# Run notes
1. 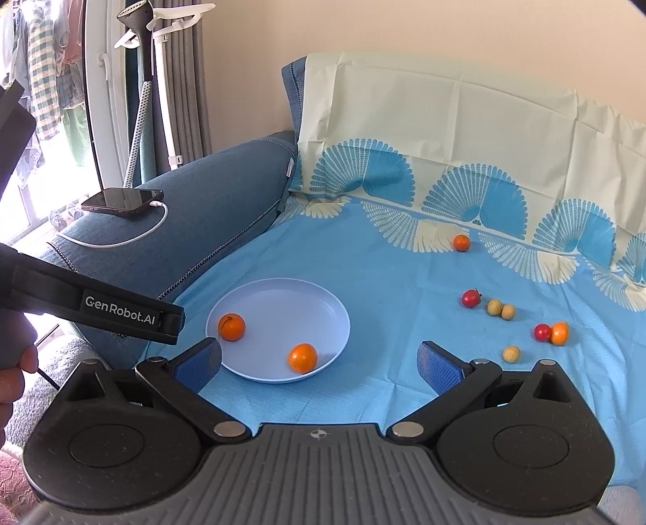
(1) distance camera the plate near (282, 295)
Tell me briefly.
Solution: Roughly 45.6 cm from the viewpoint.
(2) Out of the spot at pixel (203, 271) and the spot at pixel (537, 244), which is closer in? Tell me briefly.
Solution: The spot at pixel (203, 271), it seems.
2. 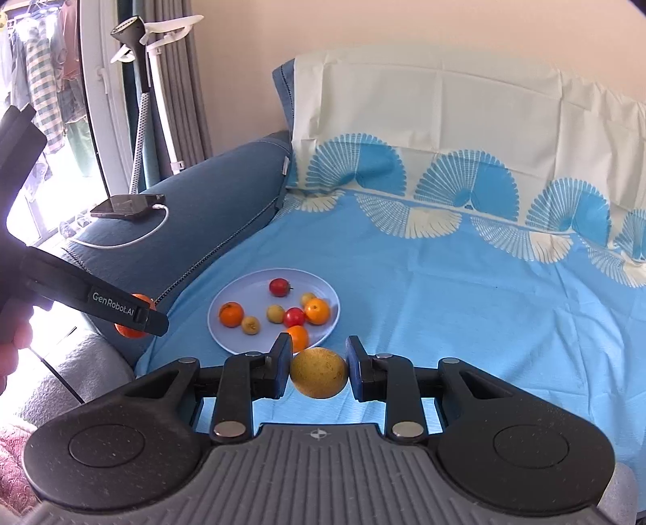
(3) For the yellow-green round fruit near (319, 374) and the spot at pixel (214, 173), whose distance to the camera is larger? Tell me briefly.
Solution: The more distant is the spot at pixel (214, 173).
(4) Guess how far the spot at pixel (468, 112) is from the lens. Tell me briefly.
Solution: Roughly 56.9 cm from the viewpoint.
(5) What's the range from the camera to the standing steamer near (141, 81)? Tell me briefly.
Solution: It's about 63.4 cm away.
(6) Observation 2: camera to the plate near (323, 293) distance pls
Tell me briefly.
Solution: I'd say 46.2 cm.
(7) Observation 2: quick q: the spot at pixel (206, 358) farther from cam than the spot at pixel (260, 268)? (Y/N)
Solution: N
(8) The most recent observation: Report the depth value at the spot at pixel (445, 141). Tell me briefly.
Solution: The camera is 61.8 cm from the spot at pixel (445, 141).
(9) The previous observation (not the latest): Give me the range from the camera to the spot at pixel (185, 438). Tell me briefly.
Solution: It's about 5.1 cm away.
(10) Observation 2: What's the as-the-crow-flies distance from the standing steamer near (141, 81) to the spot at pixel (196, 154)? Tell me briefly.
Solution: About 40.5 cm apart.
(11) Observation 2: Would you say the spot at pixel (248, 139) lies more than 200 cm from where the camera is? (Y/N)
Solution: N
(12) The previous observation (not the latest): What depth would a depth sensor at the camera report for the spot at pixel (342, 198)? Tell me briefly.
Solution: Estimated at 70.2 cm.
